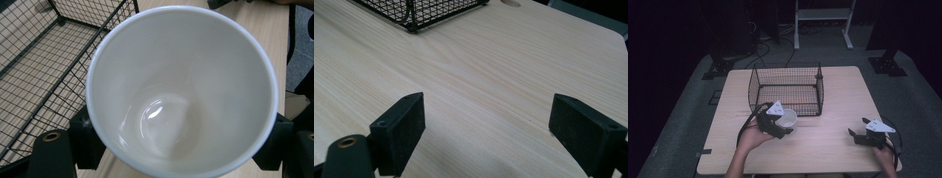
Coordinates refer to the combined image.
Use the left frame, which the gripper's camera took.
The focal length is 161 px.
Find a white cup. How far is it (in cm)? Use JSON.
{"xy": [181, 92], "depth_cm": 12.0}
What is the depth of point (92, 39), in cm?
17.1
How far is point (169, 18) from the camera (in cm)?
6.6
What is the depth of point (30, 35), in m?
0.33
